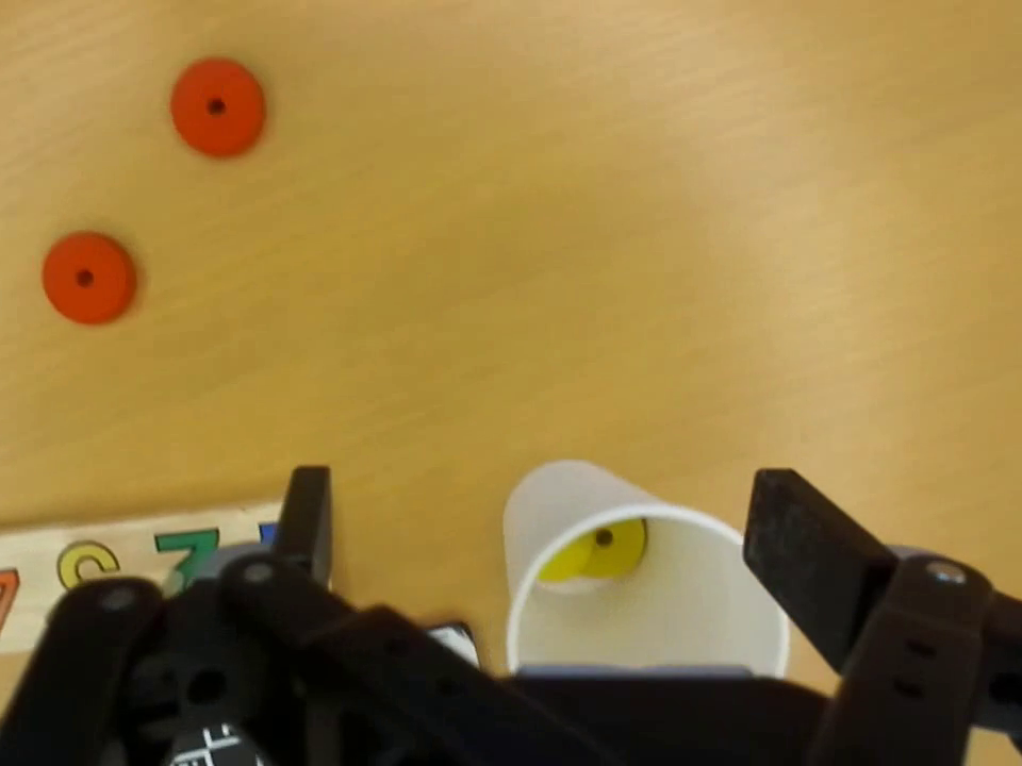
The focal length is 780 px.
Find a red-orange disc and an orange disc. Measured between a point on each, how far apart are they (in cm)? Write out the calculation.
Red-orange disc: at (86, 269), depth ≈ 32.1 cm
Orange disc: at (218, 94), depth ≈ 30.9 cm
Gap in the image plane ≈ 8.8 cm
Depth gap = 32.1 − 30.9 = 1.2 cm
Total distance = √(gap in the image plane² + depth gap²) = √(8.8² + 1.2²) = 8.9 cm
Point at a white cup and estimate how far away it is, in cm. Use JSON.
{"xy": [687, 613], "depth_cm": 29.7}
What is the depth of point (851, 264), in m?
0.331
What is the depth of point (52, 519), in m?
0.348
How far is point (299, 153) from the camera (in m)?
0.322
